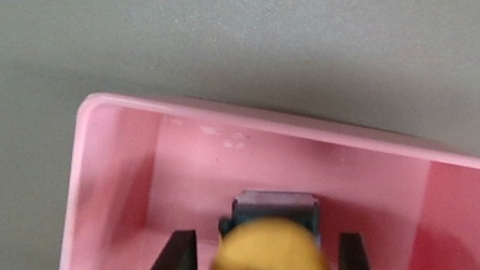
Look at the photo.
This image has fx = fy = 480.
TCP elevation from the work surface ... 7 cm
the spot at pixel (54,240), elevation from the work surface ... 0 cm
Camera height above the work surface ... 22 cm
